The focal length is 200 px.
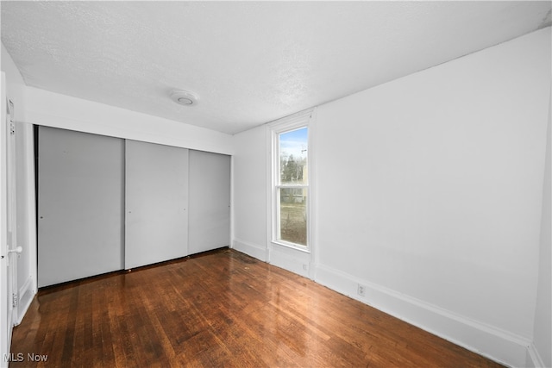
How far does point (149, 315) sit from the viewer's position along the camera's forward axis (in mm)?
2043

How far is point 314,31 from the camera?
58.8 inches

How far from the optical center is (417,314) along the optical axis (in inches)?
75.5

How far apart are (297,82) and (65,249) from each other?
3.58 metres

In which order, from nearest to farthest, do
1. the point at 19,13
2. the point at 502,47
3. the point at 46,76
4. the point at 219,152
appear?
the point at 19,13 < the point at 502,47 < the point at 46,76 < the point at 219,152

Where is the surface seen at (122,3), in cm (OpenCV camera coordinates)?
(-96, -113, 126)

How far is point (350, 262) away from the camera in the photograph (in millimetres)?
2463

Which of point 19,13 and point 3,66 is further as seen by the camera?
point 3,66

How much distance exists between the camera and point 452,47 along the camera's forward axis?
5.41ft

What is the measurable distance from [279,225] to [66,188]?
3.00 meters

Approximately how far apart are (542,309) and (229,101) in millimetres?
3368

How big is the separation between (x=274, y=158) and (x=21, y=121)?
10.2ft

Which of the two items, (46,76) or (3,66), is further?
(46,76)

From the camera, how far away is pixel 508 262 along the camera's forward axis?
1546 millimetres

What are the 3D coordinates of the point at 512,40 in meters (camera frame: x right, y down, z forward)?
(1.81, -1.10, 1.55)

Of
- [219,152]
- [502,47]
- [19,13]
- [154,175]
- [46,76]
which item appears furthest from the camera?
[219,152]

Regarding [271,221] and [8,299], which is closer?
[8,299]

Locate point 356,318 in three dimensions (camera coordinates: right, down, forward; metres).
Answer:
(0.81, 1.35, 2.02)

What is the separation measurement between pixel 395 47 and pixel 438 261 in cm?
191

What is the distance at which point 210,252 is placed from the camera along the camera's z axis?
159 inches

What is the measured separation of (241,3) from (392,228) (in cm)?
233

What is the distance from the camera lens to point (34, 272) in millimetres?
2428

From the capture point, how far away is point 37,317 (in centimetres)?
198
